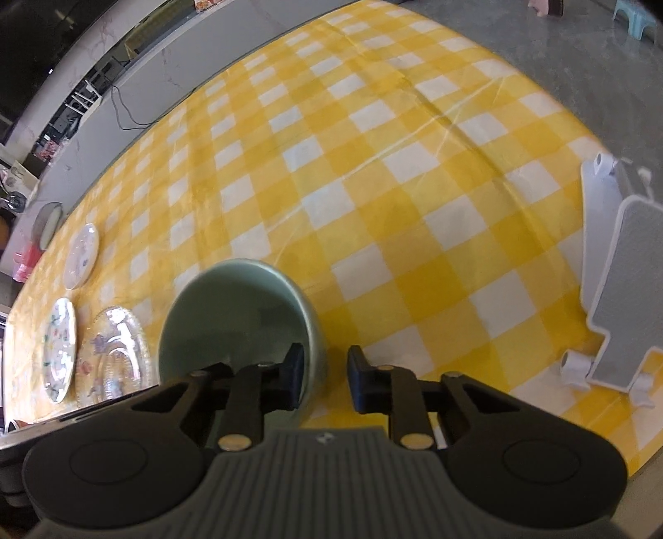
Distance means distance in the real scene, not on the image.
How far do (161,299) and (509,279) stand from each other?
0.26 metres

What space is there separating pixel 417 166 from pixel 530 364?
0.14 meters

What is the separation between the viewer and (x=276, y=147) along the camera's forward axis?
250mm

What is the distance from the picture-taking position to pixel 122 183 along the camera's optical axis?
0.36 m

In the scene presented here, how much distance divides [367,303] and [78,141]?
1.87 metres

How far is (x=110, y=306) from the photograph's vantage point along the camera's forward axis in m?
0.26

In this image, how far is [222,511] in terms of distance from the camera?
0.04m

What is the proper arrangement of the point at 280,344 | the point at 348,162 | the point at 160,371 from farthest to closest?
the point at 348,162 > the point at 280,344 > the point at 160,371

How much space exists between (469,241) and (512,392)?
8.8 centimetres

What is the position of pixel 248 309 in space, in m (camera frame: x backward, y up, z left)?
(-0.172, -0.017, 0.045)

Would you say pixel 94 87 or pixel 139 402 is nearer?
pixel 139 402

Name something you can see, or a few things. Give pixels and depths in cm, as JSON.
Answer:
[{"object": "yellow-and-white checked cloth", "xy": [394, 207], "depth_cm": 19.1}]

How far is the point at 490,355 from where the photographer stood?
0.14 metres

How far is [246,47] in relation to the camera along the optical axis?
1.17 meters

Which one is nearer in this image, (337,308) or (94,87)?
(337,308)

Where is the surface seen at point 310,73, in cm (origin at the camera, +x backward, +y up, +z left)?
(-27.6, 21.8, 1.8)

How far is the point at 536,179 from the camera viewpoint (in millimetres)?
160

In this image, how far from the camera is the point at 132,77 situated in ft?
3.44
